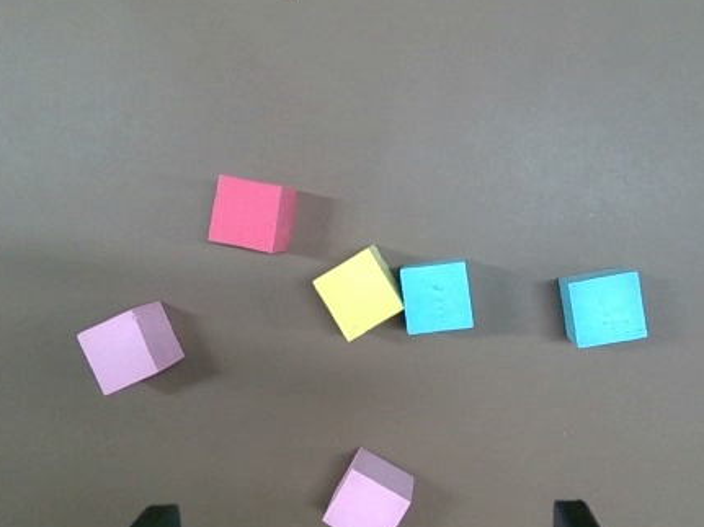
The camera sees point (31, 380) at a depth of 68.3 centimeters.
Along the camera's viewing axis, point (48, 132) is 65.9 centimeters out.
From the viewpoint of this photo, point (623, 514) is 59.1 centimeters away.
Looking through the camera, point (120, 170) is about 65.0 centimeters away.
